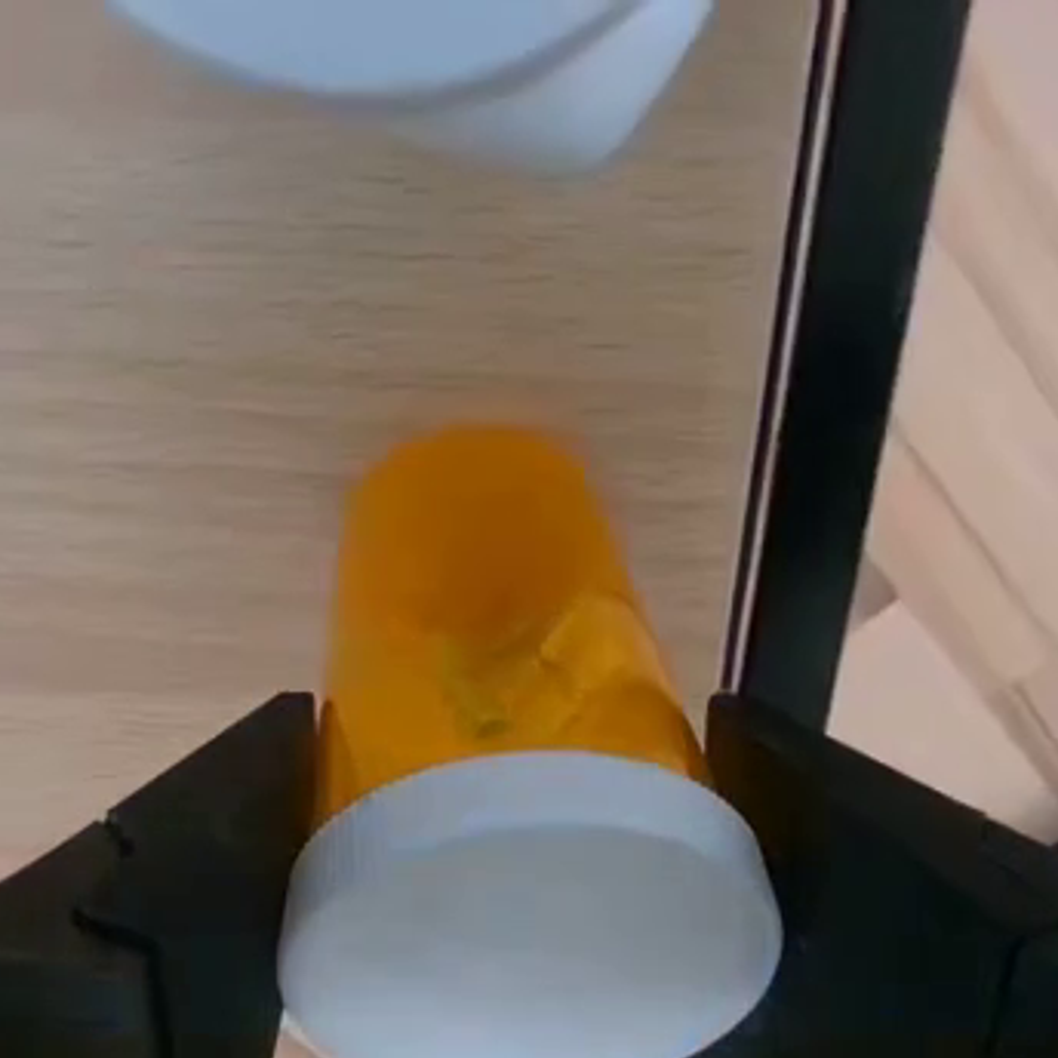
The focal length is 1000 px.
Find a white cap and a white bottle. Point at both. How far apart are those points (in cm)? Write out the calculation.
White cap: pixel (530, 942), depth ≈ 8.1 cm
White bottle: pixel (515, 81), depth ≈ 5.2 cm
Difference across the image ≈ 5.6 cm
Depth difference = 8.1 - 5.2 = 2.9 cm
Distance = sqrt(difference across the image^2 + depth difference^2) = sqrt(5.6^2 + 2.9^2) = 6.3 cm
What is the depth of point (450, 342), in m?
0.136
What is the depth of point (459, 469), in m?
0.131
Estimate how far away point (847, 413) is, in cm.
10.4
